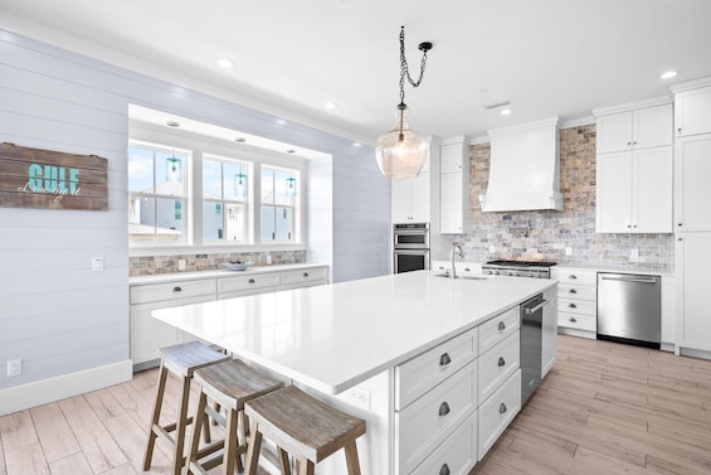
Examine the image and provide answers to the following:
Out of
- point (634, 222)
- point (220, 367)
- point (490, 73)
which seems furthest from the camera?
point (634, 222)

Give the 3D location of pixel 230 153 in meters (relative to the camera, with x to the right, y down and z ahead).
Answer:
(-1.55, -1.05, 4.56)

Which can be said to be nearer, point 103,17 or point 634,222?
point 103,17

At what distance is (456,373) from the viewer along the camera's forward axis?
167 centimetres

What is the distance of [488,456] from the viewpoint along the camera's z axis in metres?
2.03

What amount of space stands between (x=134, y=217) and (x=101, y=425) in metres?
2.16

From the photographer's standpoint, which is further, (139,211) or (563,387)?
(139,211)

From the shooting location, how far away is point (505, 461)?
1985 mm

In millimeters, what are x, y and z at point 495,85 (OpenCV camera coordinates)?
(1438, -1562, 3672)

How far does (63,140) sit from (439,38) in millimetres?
3009

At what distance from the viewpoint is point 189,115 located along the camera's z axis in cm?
362

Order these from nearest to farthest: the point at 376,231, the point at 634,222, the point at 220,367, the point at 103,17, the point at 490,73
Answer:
the point at 220,367 < the point at 103,17 < the point at 490,73 < the point at 634,222 < the point at 376,231

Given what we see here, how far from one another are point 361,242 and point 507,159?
244 cm

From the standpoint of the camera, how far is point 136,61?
3.20 meters

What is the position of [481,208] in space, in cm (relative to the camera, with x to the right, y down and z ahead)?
(195, -44, 552)

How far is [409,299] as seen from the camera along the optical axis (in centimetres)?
226

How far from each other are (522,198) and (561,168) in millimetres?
695

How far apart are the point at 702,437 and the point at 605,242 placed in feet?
9.38

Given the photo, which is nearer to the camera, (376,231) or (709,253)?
(709,253)

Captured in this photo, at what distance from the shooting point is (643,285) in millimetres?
3857

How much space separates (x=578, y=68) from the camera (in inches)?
129

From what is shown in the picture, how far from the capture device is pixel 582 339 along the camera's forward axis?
4228 mm

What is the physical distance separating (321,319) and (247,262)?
9.36 feet
